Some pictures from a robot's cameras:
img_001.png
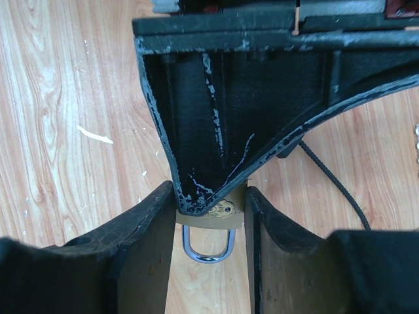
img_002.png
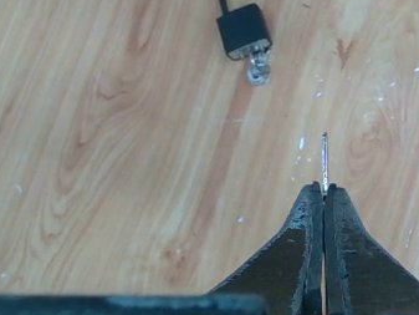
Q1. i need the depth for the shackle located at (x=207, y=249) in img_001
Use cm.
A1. 26.5

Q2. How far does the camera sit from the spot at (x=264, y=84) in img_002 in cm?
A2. 40.3

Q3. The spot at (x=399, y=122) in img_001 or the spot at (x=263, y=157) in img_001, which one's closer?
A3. spot at (x=263, y=157) in img_001

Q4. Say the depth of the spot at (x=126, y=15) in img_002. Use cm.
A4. 44.4

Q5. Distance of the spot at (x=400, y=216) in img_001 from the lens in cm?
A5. 29.2

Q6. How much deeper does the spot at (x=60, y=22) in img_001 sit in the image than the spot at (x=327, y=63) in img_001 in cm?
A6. 16.6

